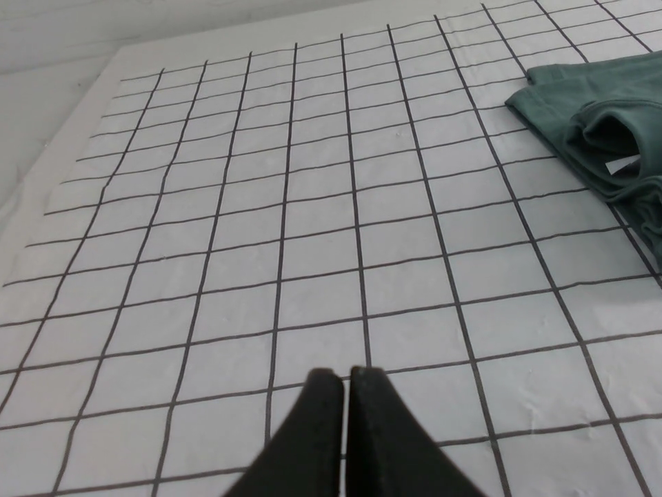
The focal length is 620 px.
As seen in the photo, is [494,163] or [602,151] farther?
[494,163]

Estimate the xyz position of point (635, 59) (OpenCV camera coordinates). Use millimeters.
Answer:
(227, -141, 468)

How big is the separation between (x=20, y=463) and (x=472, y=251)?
246 millimetres

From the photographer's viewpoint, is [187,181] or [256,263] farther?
[187,181]

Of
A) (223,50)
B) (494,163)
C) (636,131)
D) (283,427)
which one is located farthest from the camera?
(223,50)

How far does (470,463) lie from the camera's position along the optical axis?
0.798 feet

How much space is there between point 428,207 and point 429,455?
0.31 metres

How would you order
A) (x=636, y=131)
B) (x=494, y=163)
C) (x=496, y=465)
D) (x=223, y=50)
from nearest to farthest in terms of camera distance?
(x=496, y=465) → (x=636, y=131) → (x=494, y=163) → (x=223, y=50)

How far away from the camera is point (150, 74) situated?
2.144 ft

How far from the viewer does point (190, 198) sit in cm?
44.4

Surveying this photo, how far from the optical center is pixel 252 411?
0.28 metres

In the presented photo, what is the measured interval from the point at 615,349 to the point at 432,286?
0.09m

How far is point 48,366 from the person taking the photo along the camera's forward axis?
334mm

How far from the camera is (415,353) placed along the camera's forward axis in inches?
11.50

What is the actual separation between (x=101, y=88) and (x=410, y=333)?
1.606 feet

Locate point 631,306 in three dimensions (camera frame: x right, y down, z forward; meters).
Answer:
(0.139, 0.027, 0.289)

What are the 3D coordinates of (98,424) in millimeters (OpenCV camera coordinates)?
(-110, 83, 295)

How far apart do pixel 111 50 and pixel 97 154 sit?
0.31 metres

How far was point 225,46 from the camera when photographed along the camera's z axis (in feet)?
2.23

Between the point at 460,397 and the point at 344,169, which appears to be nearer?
the point at 460,397

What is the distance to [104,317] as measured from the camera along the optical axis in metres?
0.36

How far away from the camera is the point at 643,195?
12.23 inches

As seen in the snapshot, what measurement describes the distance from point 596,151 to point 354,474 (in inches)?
12.09
